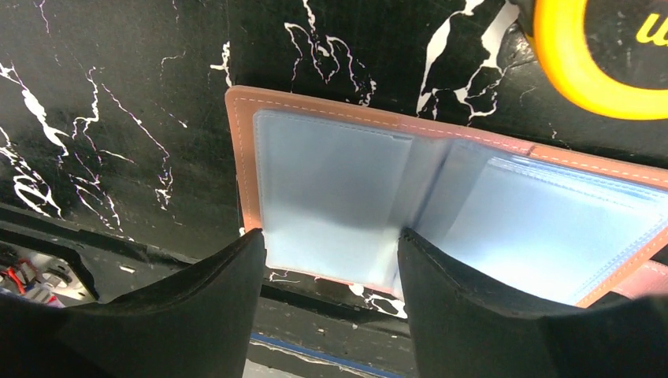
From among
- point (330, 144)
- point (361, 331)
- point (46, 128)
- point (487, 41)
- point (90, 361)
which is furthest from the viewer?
point (361, 331)

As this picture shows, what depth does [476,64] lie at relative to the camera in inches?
3.83

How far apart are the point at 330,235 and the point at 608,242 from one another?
105 mm

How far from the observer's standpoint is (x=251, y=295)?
12.3cm

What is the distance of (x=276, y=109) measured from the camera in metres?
0.12

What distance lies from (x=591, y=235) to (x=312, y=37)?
0.12 metres

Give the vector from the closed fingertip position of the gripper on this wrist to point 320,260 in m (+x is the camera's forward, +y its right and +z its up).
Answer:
(0.021, -0.005, -0.015)

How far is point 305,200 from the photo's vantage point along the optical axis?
143mm

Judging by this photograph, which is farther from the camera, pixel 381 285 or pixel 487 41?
pixel 381 285

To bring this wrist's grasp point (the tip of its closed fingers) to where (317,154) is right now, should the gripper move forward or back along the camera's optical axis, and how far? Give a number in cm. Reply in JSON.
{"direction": "back", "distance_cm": 2.4}

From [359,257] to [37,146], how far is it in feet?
0.55

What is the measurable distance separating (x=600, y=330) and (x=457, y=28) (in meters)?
0.08

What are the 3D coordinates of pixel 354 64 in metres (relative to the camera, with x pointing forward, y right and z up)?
(0.105, 0.006, 0.040)

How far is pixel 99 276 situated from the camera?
10.69 inches

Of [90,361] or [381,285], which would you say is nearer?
[90,361]

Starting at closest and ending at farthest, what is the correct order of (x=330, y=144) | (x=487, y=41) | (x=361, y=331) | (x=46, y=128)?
1. (x=487, y=41)
2. (x=330, y=144)
3. (x=46, y=128)
4. (x=361, y=331)

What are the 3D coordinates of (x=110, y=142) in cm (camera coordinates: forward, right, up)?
(15.4, -10.2, 2.3)

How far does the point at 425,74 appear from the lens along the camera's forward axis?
0.10m

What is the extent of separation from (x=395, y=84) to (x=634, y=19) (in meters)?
0.06

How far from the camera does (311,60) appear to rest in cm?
10.7

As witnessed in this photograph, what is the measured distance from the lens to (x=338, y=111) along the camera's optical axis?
0.11 m

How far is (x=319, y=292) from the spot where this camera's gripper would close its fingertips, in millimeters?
70

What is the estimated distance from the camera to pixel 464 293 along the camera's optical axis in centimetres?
7.9

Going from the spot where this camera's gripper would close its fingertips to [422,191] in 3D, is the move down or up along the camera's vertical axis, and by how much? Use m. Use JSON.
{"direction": "up", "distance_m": 0.019}

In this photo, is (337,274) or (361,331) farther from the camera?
(361,331)

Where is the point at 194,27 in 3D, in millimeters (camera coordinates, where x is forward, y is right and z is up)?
(108, -45, 53)

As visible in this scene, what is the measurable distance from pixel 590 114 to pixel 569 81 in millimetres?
33
